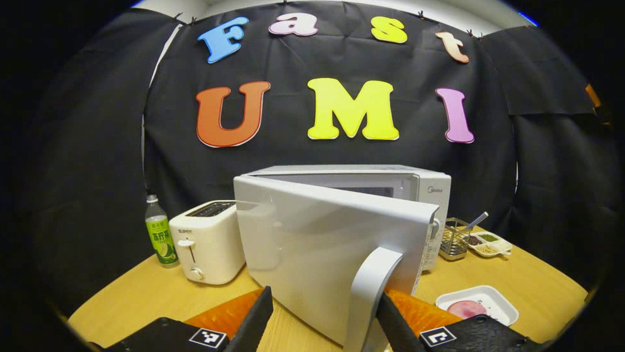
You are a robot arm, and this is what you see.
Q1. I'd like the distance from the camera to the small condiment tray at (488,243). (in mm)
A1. Roughly 416 millimetres from the viewpoint.

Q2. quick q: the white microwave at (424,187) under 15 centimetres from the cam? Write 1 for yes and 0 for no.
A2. 0

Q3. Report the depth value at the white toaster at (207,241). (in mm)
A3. It's roughly 333 millimetres from the lens.

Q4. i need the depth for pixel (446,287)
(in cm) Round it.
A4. Close to 30 centimetres.

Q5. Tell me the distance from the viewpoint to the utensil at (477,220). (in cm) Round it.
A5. It's 37 centimetres away.

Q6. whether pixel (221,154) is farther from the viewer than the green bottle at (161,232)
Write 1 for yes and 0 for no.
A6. 1

